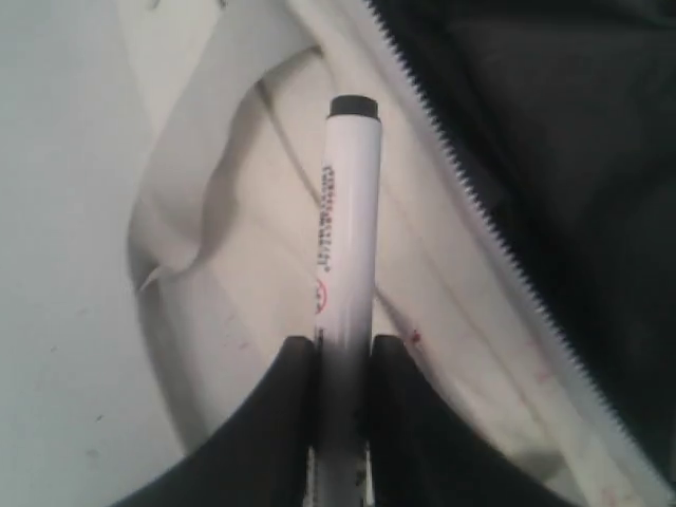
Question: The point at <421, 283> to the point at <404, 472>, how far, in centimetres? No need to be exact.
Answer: 15 centimetres

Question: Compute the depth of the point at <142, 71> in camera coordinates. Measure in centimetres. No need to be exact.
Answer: 32 centimetres

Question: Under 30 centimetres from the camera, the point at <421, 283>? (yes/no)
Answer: Yes

